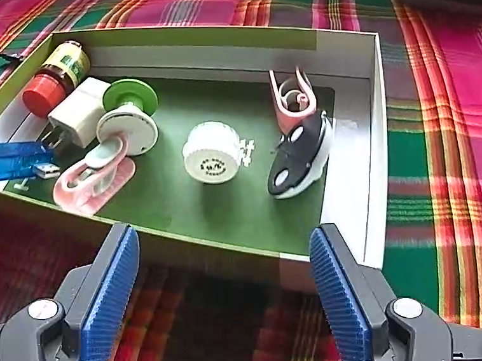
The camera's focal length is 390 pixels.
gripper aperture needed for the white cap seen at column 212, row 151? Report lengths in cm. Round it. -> 3
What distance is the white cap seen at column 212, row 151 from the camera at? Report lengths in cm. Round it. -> 19
